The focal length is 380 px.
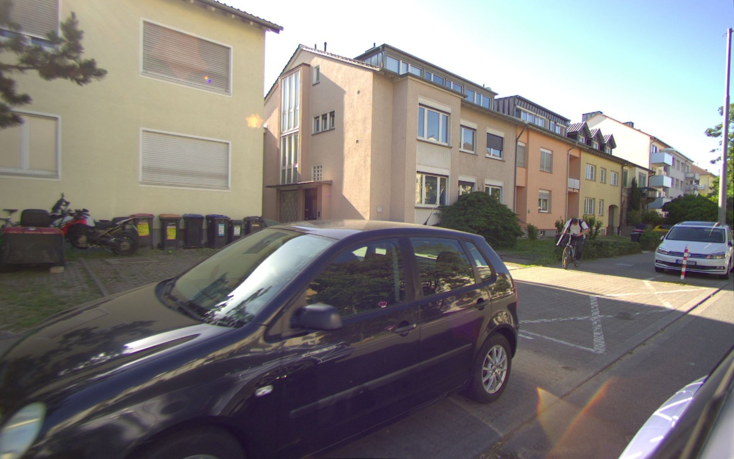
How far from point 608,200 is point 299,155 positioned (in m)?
32.0

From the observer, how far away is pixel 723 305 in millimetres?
7415

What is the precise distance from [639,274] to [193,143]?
1442 centimetres

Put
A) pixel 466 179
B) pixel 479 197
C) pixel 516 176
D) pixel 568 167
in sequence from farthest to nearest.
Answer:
pixel 568 167 > pixel 516 176 > pixel 466 179 > pixel 479 197

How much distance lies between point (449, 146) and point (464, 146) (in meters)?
3.05

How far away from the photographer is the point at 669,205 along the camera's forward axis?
1705 inches

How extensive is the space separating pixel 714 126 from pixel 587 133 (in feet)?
40.7

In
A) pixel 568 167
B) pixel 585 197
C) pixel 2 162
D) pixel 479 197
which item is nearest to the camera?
pixel 2 162

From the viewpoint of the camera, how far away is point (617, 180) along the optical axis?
39.1 metres

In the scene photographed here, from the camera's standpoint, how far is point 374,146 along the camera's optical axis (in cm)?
1735

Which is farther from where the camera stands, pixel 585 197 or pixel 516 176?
pixel 585 197

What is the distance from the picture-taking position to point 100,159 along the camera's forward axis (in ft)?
35.2

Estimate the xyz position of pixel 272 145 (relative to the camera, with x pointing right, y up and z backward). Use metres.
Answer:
(-5.82, 4.96, -24.72)

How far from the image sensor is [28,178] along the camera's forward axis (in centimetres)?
977

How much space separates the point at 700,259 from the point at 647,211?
38.1 meters

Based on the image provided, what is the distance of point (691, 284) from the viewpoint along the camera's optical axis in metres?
9.72

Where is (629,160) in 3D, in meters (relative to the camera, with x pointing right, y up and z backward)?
(27.98, 6.48, -39.79)

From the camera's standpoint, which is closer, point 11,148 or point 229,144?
point 11,148

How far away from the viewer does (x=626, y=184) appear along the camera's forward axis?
40.8 m

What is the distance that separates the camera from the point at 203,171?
12675 millimetres

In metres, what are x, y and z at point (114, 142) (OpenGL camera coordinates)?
(-7.13, 2.30, -10.91)

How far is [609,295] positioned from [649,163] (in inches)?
2009

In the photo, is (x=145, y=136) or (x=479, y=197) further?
(x=479, y=197)
